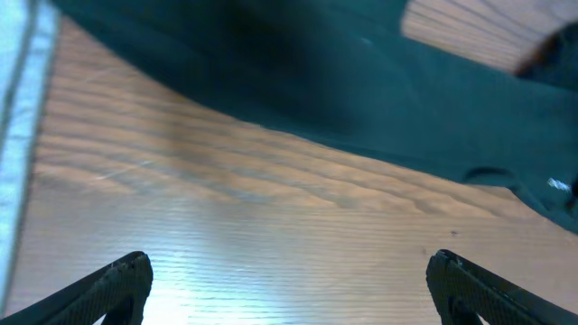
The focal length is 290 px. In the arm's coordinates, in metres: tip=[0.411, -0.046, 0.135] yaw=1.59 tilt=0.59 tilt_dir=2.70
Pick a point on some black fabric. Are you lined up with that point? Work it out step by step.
Black fabric: pixel (305, 66)
Going straight down, the gripper lands at: (237, 216)
Offset right in the picture ≈ 0.054 m
Offset up in the picture ≈ 0.128 m
Picture right, in the arm's axes = (cos(yaw), sin(yaw)) = (cos(1.59), sin(1.59)) = (-0.019, 1.000)
Picture up, in the arm's axes = (-sin(yaw), cos(yaw)) = (-1.000, -0.019)
Move = offset right × picture right + offset up × picture up = 0.054 × (-0.019, 1.000) + 0.128 × (-1.000, -0.019) = (-0.129, 0.052) m
New position = tip + move = (0.411, -0.046) + (-0.129, 0.052) = (0.282, 0.006) m
Distance to move = √((-0.129)² + 0.052²) = 0.139 m
Lined up (within 0.02 m)? 0.139 ≥ 0.02, so no
